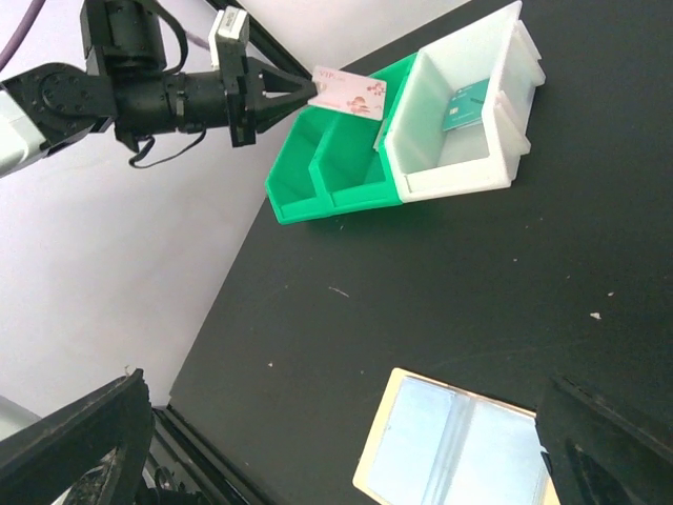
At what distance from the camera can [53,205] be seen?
63.0cm

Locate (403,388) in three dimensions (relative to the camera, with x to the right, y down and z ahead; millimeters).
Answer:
(62, 118, 359)

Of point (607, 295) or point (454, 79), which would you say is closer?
point (607, 295)

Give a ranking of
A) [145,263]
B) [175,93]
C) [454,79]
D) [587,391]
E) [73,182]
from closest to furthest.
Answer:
[587,391] → [175,93] → [454,79] → [73,182] → [145,263]

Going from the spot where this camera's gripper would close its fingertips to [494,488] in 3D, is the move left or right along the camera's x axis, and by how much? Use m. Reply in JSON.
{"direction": "right", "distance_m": 0.104}

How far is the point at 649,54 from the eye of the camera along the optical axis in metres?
0.350

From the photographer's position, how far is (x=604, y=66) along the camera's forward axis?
0.377 m

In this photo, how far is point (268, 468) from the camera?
0.433 meters

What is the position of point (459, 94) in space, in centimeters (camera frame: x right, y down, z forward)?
(15.0, -18.9, 48.5)

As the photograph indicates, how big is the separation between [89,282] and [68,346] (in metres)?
0.105

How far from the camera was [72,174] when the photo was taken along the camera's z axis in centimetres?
64.5

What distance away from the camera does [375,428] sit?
0.360m

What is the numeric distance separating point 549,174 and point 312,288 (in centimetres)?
30.0

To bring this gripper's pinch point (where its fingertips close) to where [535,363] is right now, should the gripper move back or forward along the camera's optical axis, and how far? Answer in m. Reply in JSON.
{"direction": "forward", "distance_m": 0.197}

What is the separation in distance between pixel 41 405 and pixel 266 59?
751 millimetres

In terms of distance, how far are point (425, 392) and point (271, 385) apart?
0.221 m

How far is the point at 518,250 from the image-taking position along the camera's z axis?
1.138 feet

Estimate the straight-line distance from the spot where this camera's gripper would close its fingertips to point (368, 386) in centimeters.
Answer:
31.0

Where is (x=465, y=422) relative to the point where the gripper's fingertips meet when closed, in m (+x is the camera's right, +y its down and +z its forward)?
(0.096, 0.092, 0.209)

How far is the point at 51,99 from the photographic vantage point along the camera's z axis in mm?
340

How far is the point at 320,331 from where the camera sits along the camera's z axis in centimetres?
48.0

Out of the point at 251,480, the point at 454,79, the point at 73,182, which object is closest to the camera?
the point at 251,480

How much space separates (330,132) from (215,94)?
0.556ft

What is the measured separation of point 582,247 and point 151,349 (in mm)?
679

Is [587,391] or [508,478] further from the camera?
[508,478]

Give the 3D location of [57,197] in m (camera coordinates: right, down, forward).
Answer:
(-0.428, -0.088, 0.633)

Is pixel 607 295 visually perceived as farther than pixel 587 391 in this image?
Yes
